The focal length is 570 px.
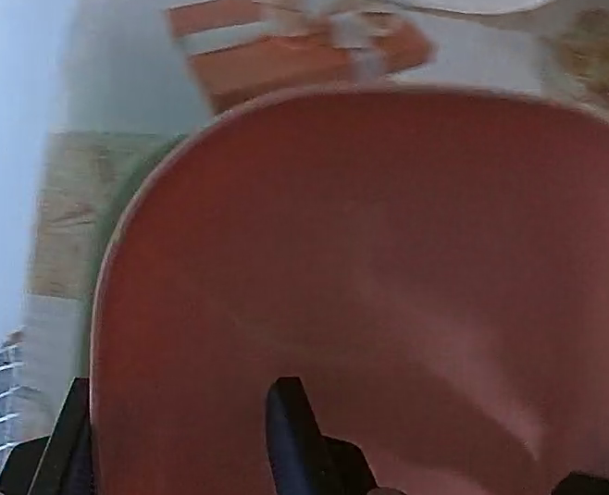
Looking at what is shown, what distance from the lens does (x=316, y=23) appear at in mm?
214

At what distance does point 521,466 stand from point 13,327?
0.731 metres

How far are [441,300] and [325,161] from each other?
0.147ft

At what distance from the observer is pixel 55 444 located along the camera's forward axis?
86 mm

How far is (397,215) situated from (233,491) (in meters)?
0.075

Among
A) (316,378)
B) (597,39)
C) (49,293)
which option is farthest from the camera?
(597,39)

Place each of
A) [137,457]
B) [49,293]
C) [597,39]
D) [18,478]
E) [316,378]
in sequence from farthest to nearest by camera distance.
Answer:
1. [597,39]
2. [49,293]
3. [316,378]
4. [137,457]
5. [18,478]

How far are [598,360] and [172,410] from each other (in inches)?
4.31

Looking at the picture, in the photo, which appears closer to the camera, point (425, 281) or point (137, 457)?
point (137, 457)

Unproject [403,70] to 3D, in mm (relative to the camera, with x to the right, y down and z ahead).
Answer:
(40, -68, 214)

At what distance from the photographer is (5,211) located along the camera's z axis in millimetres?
718

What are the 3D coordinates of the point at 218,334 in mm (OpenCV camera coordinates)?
(-19, 19, 126)

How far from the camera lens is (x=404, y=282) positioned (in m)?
0.134

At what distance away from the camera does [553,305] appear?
5.45 inches

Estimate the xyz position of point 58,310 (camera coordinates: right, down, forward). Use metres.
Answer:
(-0.088, 0.023, 0.192)

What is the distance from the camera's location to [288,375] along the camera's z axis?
5.16 inches

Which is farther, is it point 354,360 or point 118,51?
point 118,51

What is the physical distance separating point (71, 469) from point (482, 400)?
0.102 metres

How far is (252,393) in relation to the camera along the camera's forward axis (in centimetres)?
12.9

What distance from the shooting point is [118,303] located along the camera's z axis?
0.355 feet

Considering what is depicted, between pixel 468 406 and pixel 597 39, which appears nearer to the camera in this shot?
pixel 468 406

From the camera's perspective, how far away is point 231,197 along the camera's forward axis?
12.0cm
